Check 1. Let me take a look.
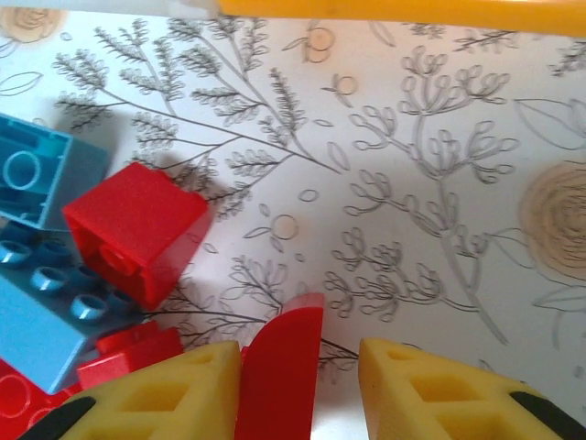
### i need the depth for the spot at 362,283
The depth is 0.120 m.

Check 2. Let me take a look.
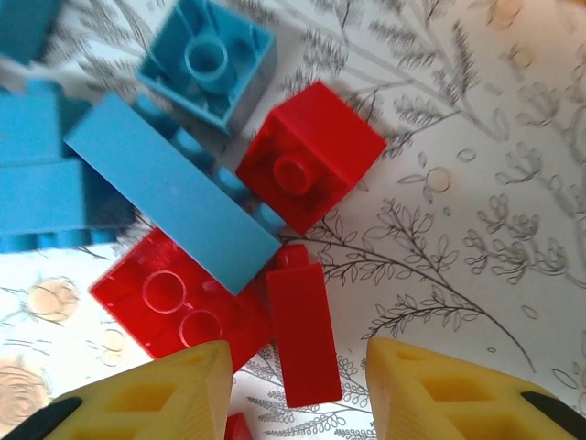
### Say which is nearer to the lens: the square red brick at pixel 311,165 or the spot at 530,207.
the square red brick at pixel 311,165

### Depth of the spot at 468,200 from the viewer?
0.129 m or so.

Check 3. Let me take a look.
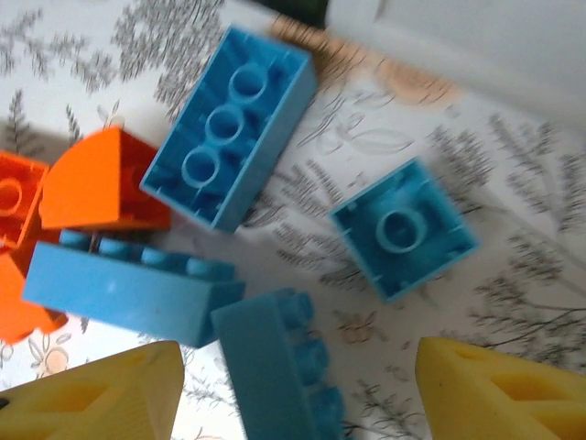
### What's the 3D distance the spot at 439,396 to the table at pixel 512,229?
About 0.066 m, straight-line.

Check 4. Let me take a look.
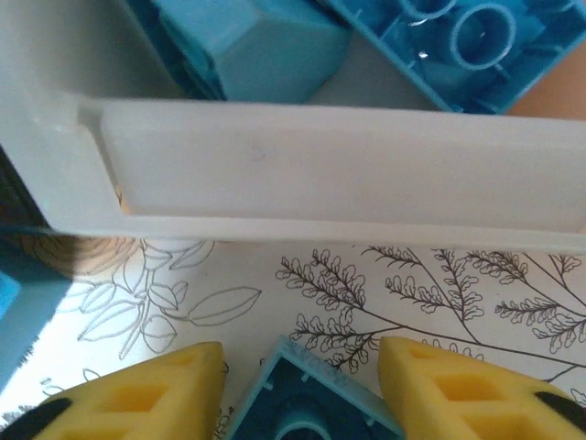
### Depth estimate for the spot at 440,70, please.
Roughly 0.083 m from the viewpoint.

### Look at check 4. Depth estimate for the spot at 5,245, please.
0.094 m from the camera.

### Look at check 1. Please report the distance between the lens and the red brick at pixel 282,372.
I'd estimate 0.095 m.

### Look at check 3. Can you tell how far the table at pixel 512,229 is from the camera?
Somewhere near 0.118 m.

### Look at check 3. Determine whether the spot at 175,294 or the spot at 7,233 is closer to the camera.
Should be the spot at 175,294.

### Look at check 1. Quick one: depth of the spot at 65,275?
Looks like 0.113 m.

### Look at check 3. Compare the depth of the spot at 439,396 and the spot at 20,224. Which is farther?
The spot at 20,224 is further away.

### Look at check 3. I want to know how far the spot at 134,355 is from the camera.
Depth: 0.082 m.

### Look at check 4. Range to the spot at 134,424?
Somewhere near 0.056 m.

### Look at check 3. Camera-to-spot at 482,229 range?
That's 0.120 m.

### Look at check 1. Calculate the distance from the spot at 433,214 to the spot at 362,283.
Estimated: 0.033 m.

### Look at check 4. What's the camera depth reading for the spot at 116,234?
It's about 0.069 m away.

